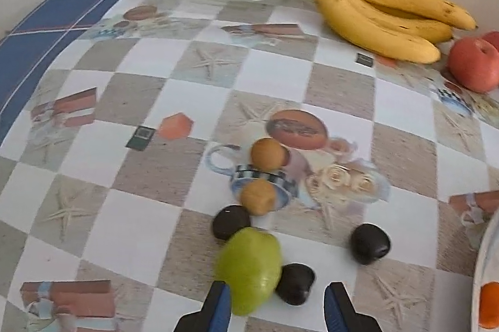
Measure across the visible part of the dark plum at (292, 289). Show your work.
Actual size ≈ 2.7 cm
Opposite edges: (288, 304), (301, 264)
Size in pixels = √((301 - 288)² + (304 - 264)²) = 42 px
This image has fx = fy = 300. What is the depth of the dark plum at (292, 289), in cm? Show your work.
Depth = focal length × actual size / size in pixels = 300 × 2.7 / 42 = 19.3 cm
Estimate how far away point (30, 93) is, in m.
0.255
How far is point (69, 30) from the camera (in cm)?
30.9
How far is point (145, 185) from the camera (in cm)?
21.8
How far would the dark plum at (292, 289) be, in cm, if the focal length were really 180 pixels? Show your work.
Depth = focal length × actual size / size in pixels = 180 × 2.7 / 42 = 11.6 cm
